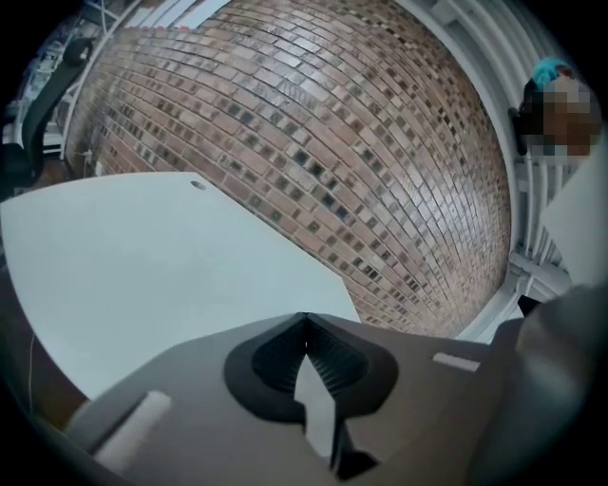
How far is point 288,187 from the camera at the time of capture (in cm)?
50.8

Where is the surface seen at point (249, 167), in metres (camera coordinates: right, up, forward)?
(-0.193, 0.271, 0.471)

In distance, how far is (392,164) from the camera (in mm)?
482

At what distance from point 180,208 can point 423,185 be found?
2.902 ft

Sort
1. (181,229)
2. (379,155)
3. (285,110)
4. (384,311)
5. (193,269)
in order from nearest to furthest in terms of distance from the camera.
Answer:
(193,269) < (181,229) < (285,110) < (379,155) < (384,311)

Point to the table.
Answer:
(142, 255)

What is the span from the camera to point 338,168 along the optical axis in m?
0.488

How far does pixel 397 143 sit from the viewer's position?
0.449m

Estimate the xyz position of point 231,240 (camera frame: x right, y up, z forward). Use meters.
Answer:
(-0.169, 0.003, 0.321)

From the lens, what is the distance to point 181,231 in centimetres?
22.8

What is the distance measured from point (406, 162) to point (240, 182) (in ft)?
2.211

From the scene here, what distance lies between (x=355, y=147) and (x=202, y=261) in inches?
23.09

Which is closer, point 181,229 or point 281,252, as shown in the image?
point 181,229

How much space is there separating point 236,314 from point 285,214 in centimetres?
41.6

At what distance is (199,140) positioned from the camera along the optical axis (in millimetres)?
411

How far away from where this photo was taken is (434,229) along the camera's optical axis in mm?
602

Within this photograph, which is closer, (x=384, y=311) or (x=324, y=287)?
(x=324, y=287)

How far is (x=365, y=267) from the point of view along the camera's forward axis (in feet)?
2.166
